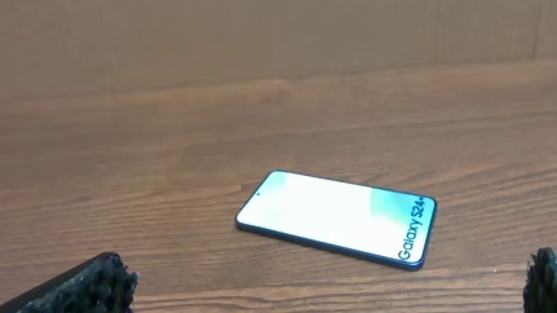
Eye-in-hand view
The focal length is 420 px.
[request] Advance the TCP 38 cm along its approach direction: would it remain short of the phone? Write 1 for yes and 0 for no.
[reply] 0
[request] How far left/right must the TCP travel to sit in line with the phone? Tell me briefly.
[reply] 0.5 cm to the right, roughly.
